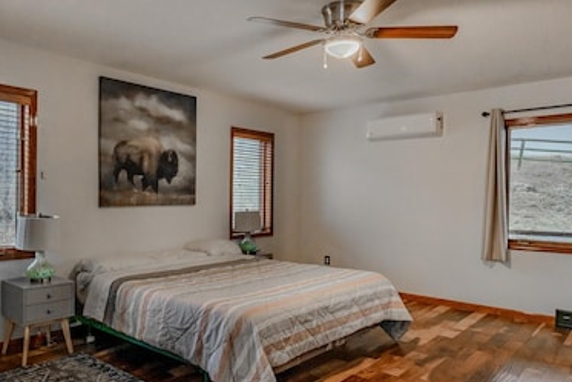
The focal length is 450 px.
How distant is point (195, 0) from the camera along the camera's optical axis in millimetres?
2895

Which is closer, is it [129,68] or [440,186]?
[129,68]

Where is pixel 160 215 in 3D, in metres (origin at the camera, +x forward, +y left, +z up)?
(4.76, 1.39, -0.27)

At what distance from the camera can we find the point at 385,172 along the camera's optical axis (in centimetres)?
610

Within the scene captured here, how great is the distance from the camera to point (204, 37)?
3.54 meters

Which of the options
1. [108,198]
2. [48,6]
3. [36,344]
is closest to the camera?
[48,6]

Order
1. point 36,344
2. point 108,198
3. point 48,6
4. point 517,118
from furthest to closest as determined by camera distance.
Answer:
point 517,118, point 108,198, point 36,344, point 48,6

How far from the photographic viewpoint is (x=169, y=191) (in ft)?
15.8

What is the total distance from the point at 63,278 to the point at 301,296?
6.92 ft

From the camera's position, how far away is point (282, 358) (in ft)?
9.05

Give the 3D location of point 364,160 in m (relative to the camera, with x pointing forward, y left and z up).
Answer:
(6.27, -1.00, 0.39)

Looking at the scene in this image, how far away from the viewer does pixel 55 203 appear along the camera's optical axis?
375 cm

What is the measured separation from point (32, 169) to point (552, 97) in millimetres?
5139

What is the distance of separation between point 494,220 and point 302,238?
260 centimetres

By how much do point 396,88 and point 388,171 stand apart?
3.84 ft

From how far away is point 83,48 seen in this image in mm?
3687

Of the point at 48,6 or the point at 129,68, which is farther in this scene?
the point at 129,68

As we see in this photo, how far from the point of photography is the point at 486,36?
12.3ft

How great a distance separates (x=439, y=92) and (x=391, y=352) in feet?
10.3

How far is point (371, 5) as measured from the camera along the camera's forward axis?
102 inches

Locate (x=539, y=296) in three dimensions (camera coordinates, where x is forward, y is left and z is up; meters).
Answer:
(5.12, -2.61, -1.13)

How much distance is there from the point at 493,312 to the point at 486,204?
1197 mm

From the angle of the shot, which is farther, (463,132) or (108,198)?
(463,132)
